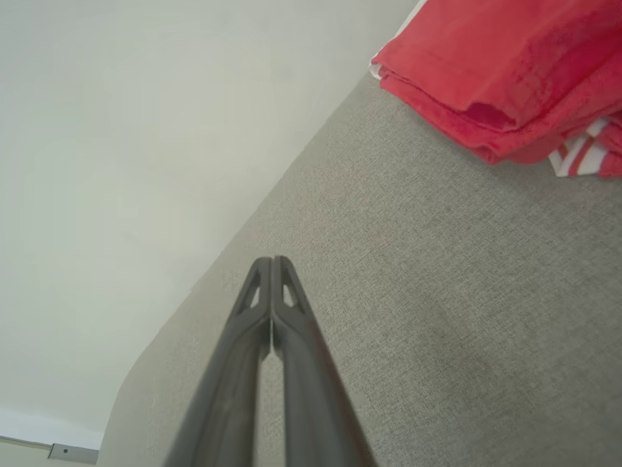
I need the actual distance from the spot at (337, 41) to the spot at (287, 96), not the on-screen one. [millimeters] Return JSON.
=> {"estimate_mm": 105}
I need the actual distance from the spot at (386, 446) to the spot at (377, 270), not the on-screen one. [millimeters] Return JSON.
=> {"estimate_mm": 110}
I need the actual distance from the spot at (236, 126) to the spot at (19, 216), not the on-screen one. [millimeters] Return JSON.
=> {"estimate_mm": 443}
From the camera, how far is the spot at (377, 270), in millimeters? Return JSON.
=> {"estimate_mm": 232}
Under 100 millimeters from the camera, the spot at (386, 446)? Return JSON.
=> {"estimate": false}
how about the spot at (483, 237), is it farther than 400 millimeters from the camera
Return JSON.
=> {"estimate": false}
